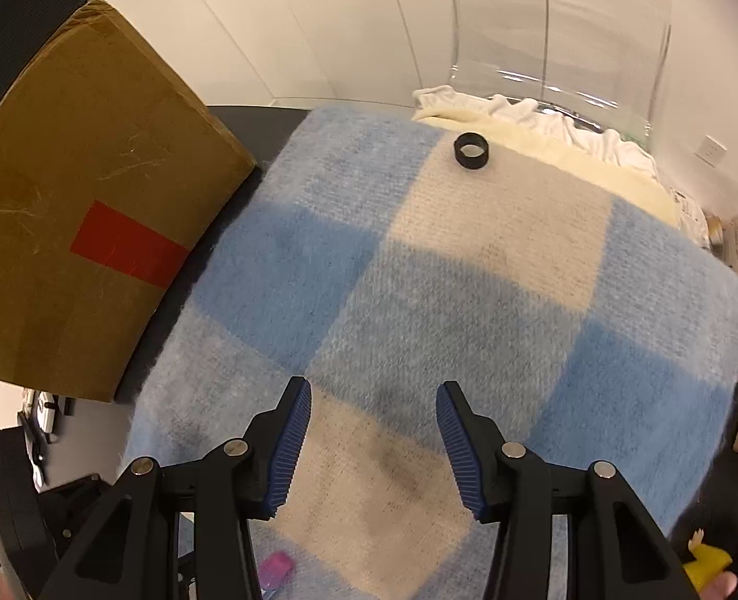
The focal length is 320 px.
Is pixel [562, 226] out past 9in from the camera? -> nope
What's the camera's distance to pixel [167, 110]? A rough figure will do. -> 7in
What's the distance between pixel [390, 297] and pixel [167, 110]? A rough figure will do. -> 8in
